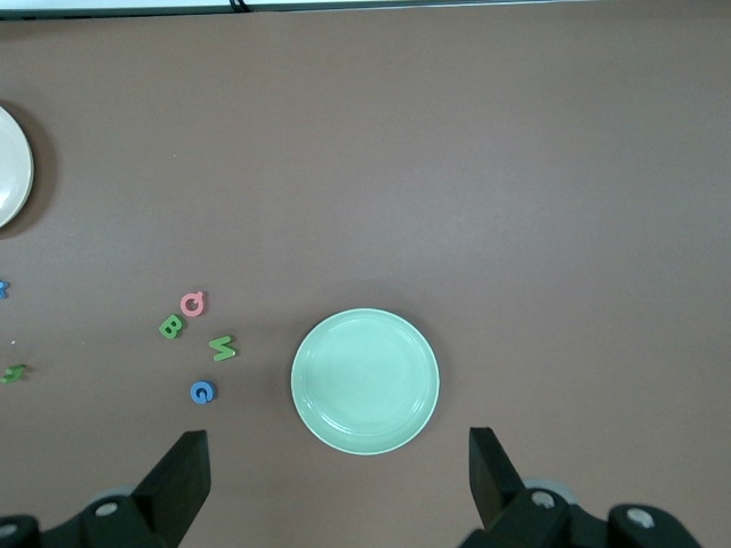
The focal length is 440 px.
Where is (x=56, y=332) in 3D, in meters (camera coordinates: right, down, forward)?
(-0.446, 0.082, 0.626)

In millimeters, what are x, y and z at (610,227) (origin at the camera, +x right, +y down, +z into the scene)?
(331, -66, 600)

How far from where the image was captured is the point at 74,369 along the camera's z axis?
62.7cm

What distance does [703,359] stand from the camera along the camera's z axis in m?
0.600

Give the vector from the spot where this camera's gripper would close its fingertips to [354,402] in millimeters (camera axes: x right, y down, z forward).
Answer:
(-8, 116, 449)

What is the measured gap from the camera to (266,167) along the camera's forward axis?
0.611m

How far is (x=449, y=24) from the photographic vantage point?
1.965 feet

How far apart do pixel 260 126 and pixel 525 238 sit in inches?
15.58

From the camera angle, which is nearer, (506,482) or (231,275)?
(506,482)

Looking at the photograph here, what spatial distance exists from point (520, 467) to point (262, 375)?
0.382 meters

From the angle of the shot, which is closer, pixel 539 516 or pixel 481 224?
pixel 539 516

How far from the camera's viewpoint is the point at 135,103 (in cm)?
61.4

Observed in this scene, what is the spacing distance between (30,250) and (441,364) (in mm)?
605

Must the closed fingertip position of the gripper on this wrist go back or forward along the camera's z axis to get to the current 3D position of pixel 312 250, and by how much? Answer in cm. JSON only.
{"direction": "forward", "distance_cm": 44.9}

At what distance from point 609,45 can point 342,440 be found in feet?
2.129

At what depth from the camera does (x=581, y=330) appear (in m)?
0.604

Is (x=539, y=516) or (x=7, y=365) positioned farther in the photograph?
(x=7, y=365)

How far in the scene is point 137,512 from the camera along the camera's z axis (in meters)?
0.103

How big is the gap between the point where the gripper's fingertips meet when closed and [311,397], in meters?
0.466

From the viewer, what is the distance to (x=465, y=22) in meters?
0.598

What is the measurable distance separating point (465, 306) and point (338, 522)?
35.3 centimetres

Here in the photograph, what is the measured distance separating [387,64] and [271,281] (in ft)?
1.111

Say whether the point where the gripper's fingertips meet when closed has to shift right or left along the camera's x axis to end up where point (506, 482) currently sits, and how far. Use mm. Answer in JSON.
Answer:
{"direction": "right", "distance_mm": 47}

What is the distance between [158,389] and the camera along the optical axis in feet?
2.047

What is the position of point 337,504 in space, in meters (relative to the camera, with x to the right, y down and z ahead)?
(-0.043, 0.322, 0.620)
